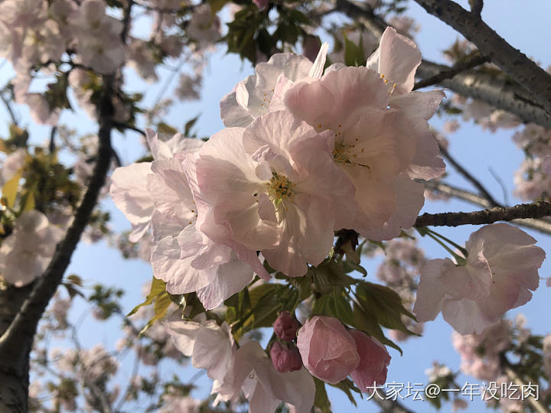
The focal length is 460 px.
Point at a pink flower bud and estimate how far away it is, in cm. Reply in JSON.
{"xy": [327, 349], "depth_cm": 13.8}
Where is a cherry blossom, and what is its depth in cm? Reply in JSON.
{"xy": [272, 193], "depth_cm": 13.0}
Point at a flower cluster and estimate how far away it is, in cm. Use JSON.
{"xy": [285, 206], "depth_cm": 12.8}
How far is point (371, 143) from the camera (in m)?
0.12
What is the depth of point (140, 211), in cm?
18.0
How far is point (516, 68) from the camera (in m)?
0.17
